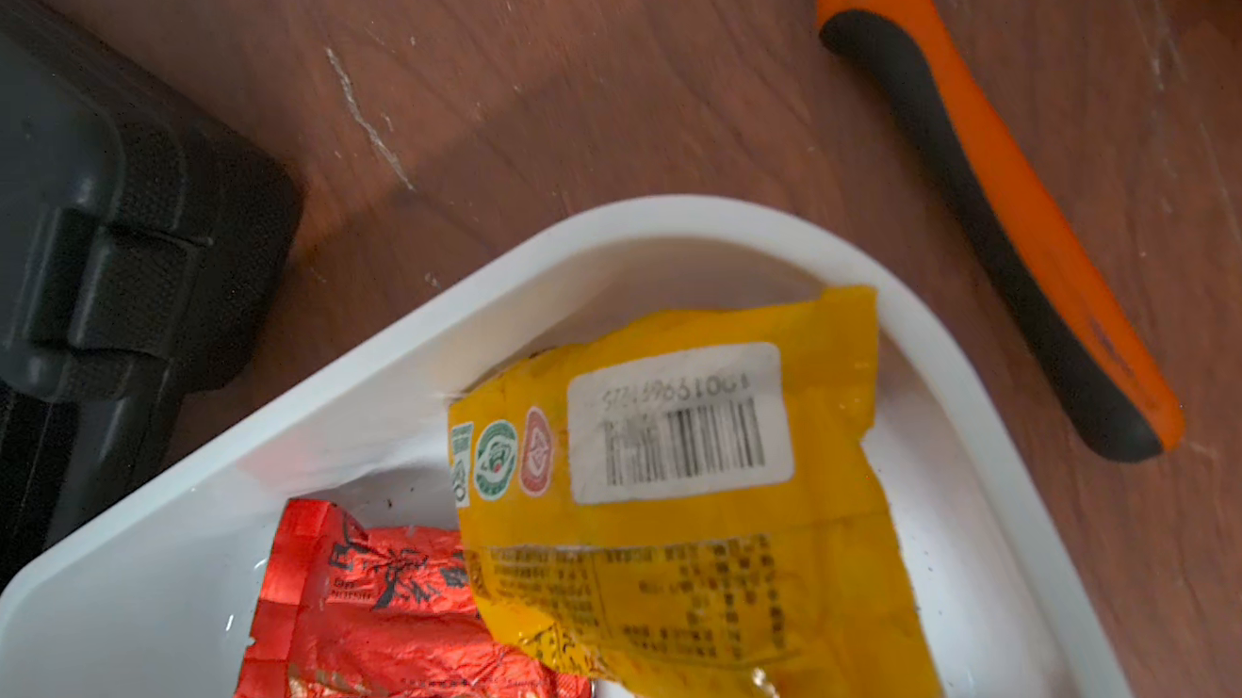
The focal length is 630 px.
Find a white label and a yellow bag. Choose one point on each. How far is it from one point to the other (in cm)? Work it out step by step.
White label: at (680, 424), depth ≈ 9.3 cm
Yellow bag: at (680, 542), depth ≈ 9.1 cm
Gap across the image ≈ 1.6 cm
Depth gap = 9.3 − 9.1 = 0.2 cm
Distance = √(gap across the image² + depth gap²) = √(1.6² + 0.2²) = 1.6 cm
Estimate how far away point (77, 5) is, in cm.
22.8
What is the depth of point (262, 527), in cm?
19.5
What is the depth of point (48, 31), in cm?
18.0
